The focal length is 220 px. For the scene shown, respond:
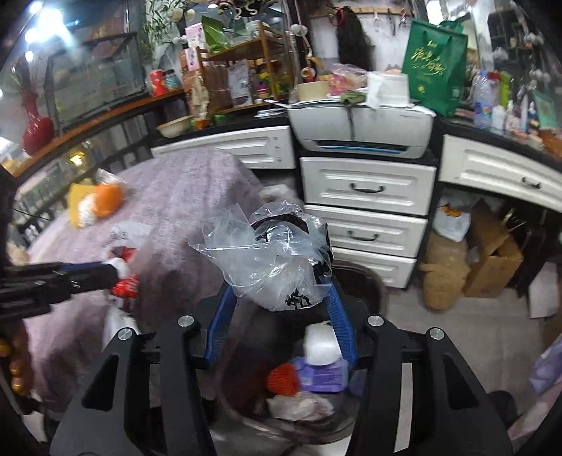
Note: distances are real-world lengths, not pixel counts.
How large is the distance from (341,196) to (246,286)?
0.64m

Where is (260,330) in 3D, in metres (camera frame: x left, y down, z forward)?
(0.038, 0.178, 0.340)

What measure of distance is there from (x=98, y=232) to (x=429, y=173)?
0.81 m

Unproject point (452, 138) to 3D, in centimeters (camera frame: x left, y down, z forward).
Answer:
(-47.5, -24.7, 42.6)

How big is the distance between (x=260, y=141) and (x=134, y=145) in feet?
4.31

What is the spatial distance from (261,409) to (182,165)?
0.60 m

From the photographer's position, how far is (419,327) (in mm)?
687

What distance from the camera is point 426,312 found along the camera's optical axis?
72.5cm

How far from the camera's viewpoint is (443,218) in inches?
28.08

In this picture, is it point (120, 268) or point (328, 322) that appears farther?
point (328, 322)

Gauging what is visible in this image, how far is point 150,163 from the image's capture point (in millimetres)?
618

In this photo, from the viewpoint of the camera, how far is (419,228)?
2.027ft

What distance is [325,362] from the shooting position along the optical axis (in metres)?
0.43

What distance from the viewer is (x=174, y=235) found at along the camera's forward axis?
229 millimetres

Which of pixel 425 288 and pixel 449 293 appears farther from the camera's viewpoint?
pixel 425 288

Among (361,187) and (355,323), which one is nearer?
(355,323)

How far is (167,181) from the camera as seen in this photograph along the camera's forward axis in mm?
404
